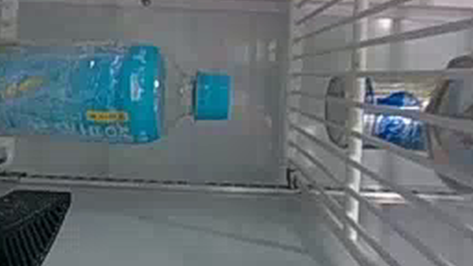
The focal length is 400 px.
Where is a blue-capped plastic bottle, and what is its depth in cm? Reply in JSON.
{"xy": [106, 93], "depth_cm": 23.0}
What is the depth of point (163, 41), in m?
0.41
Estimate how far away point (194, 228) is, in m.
0.29
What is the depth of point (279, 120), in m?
0.42
